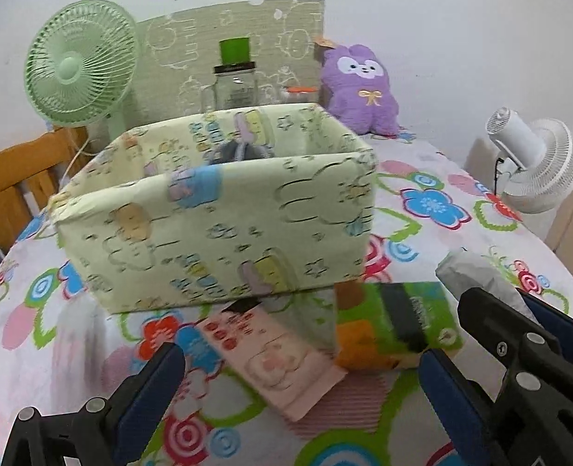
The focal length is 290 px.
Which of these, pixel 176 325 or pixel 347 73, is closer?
pixel 176 325

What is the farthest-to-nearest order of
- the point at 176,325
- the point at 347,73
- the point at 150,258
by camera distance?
the point at 347,73 → the point at 176,325 → the point at 150,258

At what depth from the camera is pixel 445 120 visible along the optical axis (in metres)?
0.637

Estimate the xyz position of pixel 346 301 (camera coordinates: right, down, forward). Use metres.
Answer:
(0.034, 0.038, 0.155)

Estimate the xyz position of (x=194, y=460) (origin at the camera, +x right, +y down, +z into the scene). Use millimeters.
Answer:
(-50, 114, 106)

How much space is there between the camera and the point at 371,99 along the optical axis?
46.5 cm

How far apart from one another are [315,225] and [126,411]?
13.1 centimetres

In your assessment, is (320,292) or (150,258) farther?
(320,292)

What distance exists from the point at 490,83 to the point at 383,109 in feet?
1.482

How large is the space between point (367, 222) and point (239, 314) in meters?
0.099

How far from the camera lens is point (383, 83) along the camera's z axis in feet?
1.566

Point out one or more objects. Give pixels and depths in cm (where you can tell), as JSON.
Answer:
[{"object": "green fan", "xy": [79, 69]}, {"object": "pink tissue pack", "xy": [279, 357], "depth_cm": 14.5}, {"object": "glass jar", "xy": [234, 88]}, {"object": "pale yellow patterned storage box", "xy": [223, 213], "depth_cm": 14.8}, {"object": "green-orange tissue pack", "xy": [395, 330], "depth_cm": 13.6}]

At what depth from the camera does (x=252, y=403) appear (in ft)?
0.439

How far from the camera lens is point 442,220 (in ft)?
0.862

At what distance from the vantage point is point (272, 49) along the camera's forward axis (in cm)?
51.7

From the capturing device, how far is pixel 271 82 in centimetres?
55.9

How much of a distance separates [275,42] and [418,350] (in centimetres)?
60.8

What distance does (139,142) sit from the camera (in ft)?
0.825
